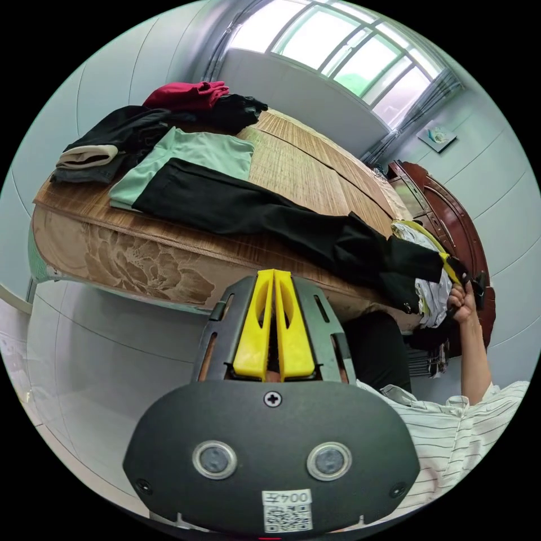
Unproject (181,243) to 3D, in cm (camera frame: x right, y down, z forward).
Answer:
(-18.0, -6.4, 28.5)

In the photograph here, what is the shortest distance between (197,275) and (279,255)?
191 mm

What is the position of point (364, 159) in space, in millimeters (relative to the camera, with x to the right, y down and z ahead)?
(1588, -1978, 2008)

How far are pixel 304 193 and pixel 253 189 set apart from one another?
24.5 centimetres

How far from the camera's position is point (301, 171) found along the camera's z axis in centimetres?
63.2

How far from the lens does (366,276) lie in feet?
1.505

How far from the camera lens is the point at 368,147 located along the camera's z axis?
188.7cm

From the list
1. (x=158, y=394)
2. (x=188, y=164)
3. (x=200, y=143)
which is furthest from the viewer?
(x=158, y=394)

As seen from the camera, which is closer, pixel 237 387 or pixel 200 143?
pixel 237 387

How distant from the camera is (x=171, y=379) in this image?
2.056ft

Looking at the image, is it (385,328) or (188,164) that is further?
(385,328)

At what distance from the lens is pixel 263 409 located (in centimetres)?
4.4

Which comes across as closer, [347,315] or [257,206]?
[257,206]

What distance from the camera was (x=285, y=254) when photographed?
1.258ft

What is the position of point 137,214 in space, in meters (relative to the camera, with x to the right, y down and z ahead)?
(-0.297, -0.135, 0.259)

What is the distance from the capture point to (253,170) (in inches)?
19.02

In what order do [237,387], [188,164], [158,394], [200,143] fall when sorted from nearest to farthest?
[237,387]
[188,164]
[200,143]
[158,394]

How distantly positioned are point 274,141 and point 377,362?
3.570ft

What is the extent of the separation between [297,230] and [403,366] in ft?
1.796

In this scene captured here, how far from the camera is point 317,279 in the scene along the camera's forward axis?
15.69 inches

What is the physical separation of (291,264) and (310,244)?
7.9cm

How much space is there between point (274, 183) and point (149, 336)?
93.7 cm

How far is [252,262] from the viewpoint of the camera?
1.102 feet
